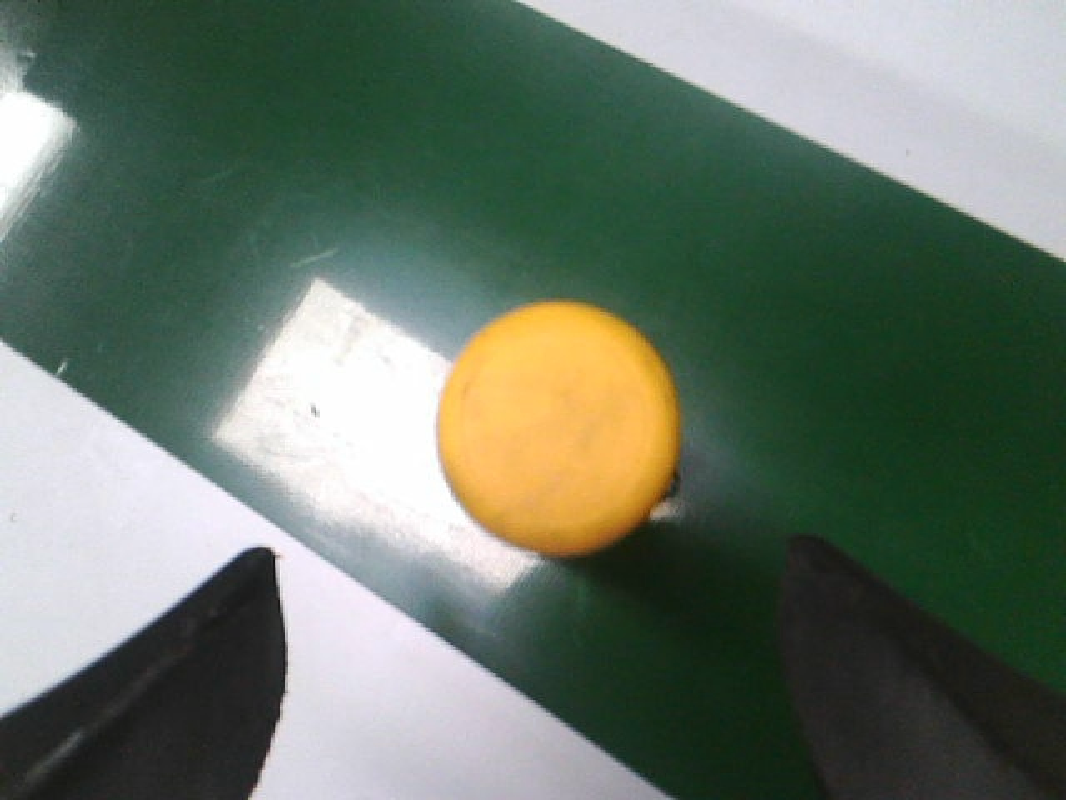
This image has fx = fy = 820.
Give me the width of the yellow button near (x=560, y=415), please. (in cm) 3.5 centimetres
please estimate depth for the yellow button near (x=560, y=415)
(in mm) 116 millimetres
